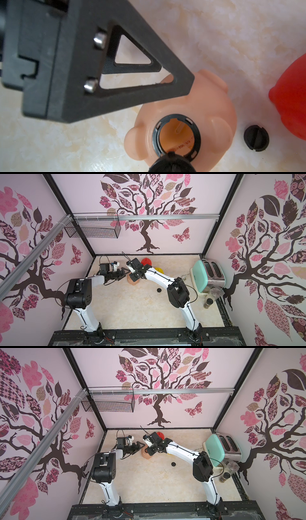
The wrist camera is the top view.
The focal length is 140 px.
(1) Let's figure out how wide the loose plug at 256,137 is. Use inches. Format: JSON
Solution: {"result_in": 1.4}
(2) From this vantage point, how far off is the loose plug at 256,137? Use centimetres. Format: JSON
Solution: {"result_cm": 20.3}
